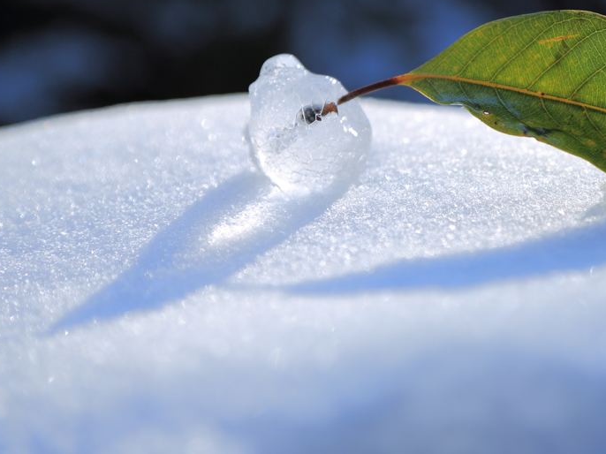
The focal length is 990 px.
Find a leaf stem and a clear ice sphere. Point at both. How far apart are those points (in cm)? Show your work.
Leaf stem: at (373, 87), depth ≈ 19.7 cm
Clear ice sphere: at (306, 128), depth ≈ 21.4 cm
Gap in the image plane ≈ 1.7 cm
Depth gap = 21.4 − 19.7 = 1.7 cm
Straight-line distance = √(gap in the image plane² + depth gap²) = √(1.7² + 1.7²) = 2.4 cm
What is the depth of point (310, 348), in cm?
15.1
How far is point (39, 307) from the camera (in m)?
0.166
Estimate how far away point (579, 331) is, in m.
0.152
